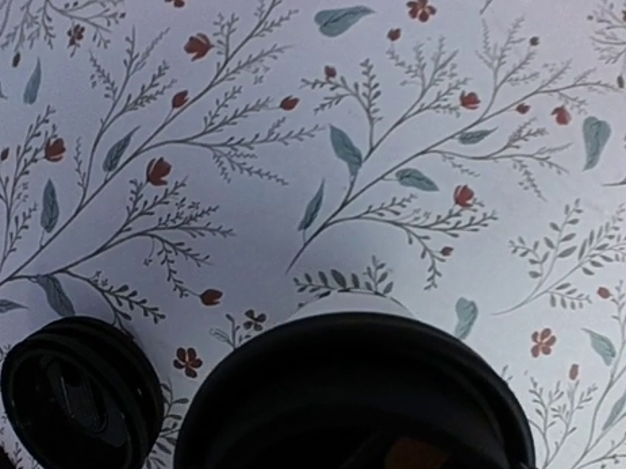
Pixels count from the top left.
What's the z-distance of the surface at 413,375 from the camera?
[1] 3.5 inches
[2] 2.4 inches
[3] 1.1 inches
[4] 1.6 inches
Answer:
1
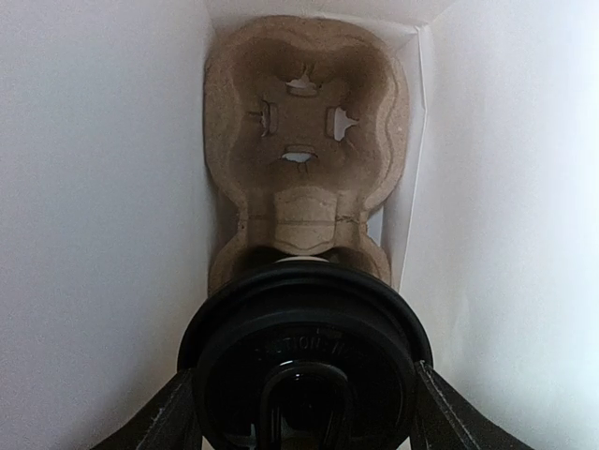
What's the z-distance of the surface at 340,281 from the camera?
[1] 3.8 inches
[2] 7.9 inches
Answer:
1
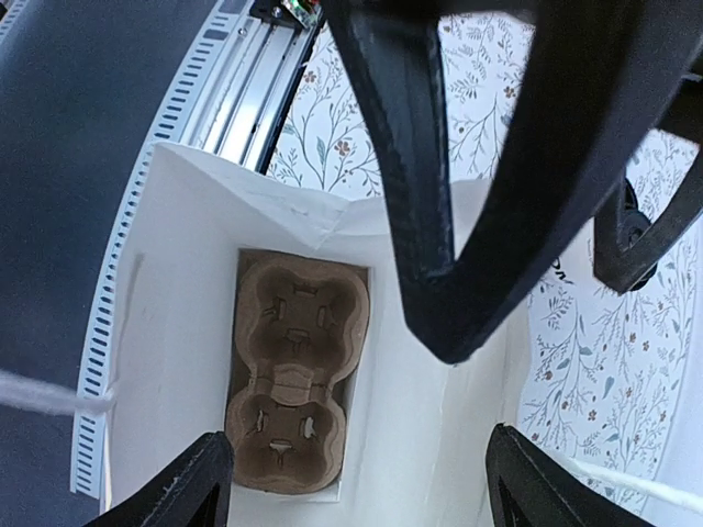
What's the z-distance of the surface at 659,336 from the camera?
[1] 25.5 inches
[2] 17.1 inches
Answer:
2
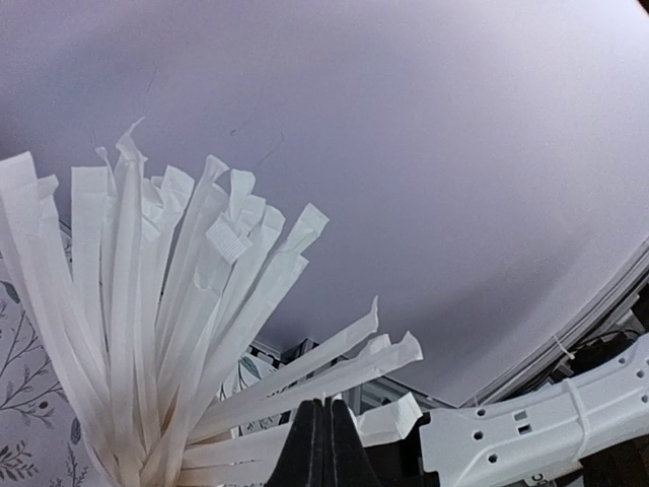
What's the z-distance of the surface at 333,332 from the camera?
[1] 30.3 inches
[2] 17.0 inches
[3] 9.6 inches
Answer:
2
